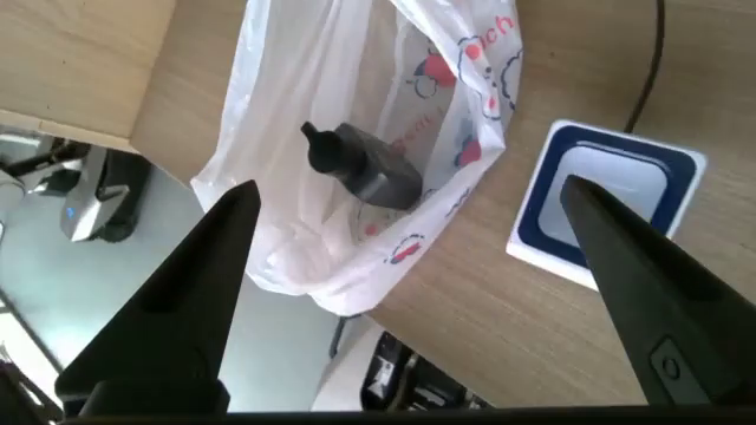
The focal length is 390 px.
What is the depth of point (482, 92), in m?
0.30
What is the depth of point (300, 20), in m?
0.34
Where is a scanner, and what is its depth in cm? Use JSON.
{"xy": [630, 177], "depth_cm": 24.8}
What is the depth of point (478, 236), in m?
0.35
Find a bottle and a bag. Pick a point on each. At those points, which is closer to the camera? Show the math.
Bottle: at (369, 165), depth ≈ 29.3 cm
Bag: at (310, 255), depth ≈ 35.0 cm
Depths: 29.3 < 35.0
Closer to the camera: bottle
